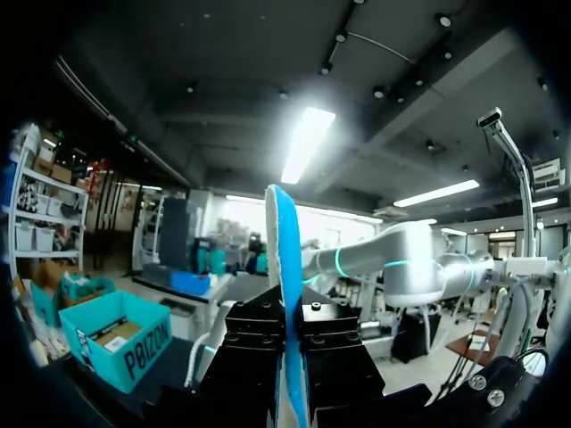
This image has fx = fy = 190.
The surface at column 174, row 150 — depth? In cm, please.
329.6 centimeters.

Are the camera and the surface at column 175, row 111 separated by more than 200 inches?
No.

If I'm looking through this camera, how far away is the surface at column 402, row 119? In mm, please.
1711 millimeters.

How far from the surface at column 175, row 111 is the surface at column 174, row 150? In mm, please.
1140 millimeters.

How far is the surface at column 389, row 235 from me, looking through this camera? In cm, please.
36.4 centimeters.

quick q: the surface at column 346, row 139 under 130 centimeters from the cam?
No.

